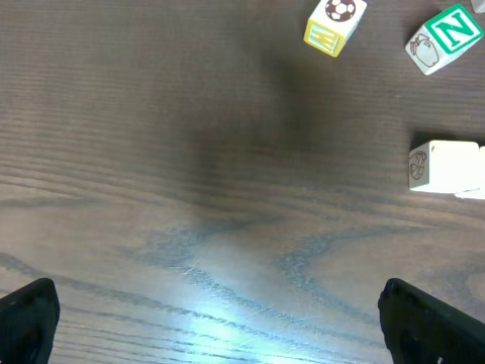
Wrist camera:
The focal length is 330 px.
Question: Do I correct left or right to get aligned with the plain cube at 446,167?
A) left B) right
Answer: B

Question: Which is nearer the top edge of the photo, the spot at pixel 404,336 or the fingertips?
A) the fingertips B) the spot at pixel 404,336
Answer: A

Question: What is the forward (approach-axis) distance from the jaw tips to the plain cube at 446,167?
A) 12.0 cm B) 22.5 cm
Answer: A

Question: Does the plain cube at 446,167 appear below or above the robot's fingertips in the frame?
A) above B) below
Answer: A

